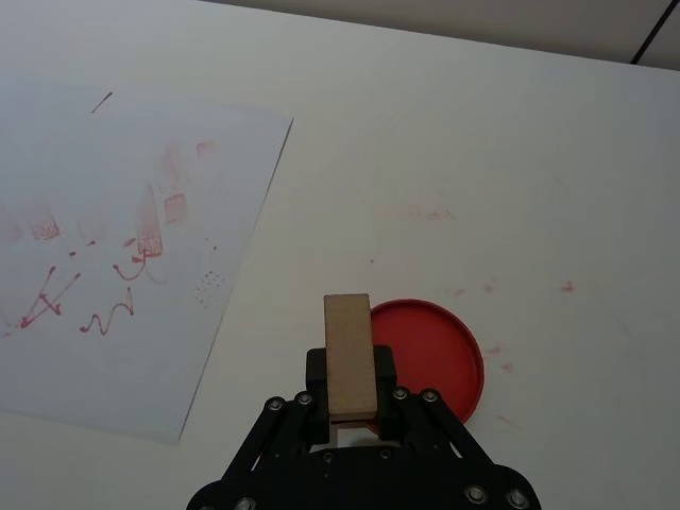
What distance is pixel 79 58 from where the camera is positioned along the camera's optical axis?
1.046 feet

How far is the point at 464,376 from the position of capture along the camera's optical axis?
219mm

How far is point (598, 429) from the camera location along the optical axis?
0.231 metres

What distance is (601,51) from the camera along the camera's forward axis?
364 millimetres

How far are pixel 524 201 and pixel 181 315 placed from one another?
23.3 centimetres

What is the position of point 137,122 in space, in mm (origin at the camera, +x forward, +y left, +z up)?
(296, 144, 94)

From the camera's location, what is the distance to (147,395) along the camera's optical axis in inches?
8.98

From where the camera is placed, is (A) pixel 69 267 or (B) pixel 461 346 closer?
(B) pixel 461 346

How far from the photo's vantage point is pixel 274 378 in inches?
9.29

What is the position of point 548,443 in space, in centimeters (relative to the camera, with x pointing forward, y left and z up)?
(22.8, -11.5, -10.4)

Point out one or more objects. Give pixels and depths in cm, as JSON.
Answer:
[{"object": "stamp", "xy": [350, 356], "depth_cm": 15.9}]

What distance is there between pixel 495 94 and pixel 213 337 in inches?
10.69

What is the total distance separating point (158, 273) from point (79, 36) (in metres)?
0.222

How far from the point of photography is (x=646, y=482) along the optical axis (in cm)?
22.2

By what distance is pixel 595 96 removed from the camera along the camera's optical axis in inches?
12.82

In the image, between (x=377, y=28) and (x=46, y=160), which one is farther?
(x=377, y=28)

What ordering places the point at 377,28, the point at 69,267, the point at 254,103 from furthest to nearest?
the point at 377,28
the point at 254,103
the point at 69,267

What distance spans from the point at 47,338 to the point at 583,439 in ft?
1.009
